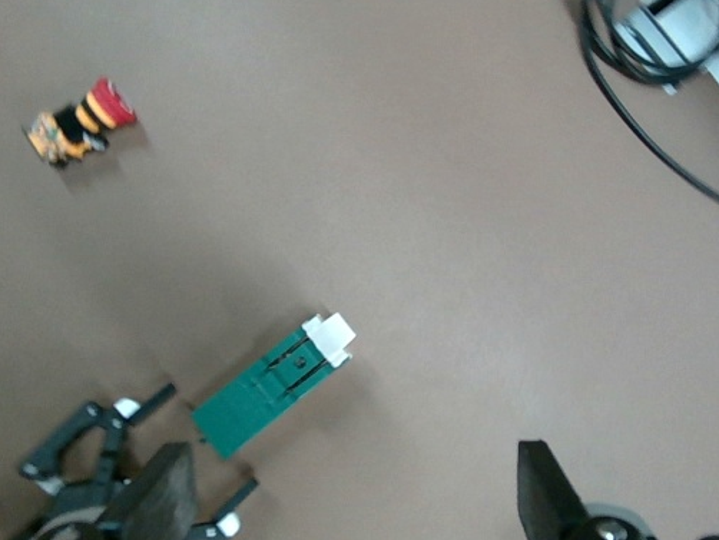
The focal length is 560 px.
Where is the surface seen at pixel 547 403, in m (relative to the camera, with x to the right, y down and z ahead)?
(0.154, 0.109, 0.447)

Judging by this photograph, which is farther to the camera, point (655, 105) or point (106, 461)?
point (655, 105)

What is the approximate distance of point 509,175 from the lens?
0.462 m

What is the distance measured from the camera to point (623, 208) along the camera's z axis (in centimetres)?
46.0

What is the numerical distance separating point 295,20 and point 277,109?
81mm

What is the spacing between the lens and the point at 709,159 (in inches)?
18.26

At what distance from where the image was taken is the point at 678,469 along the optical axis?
44.2cm

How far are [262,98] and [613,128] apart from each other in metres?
0.303

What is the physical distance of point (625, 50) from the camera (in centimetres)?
44.8

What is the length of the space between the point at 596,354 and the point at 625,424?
62 mm

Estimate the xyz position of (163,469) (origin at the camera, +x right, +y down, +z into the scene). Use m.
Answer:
(-0.047, 0.048, 0.137)

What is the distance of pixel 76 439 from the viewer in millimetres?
441

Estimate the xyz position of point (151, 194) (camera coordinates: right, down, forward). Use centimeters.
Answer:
(-17.1, -6.3, 46.3)

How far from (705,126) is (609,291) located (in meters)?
0.173

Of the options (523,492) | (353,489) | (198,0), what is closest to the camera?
(523,492)

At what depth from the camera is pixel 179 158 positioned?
0.465m

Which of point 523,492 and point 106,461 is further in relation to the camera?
point 106,461

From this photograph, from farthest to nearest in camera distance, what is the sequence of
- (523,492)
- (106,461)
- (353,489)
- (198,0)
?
(198,0) → (353,489) → (106,461) → (523,492)

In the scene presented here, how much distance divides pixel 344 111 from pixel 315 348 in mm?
202

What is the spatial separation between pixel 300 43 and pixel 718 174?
381mm

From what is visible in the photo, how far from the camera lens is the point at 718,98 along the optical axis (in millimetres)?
467

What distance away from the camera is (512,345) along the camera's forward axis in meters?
0.451
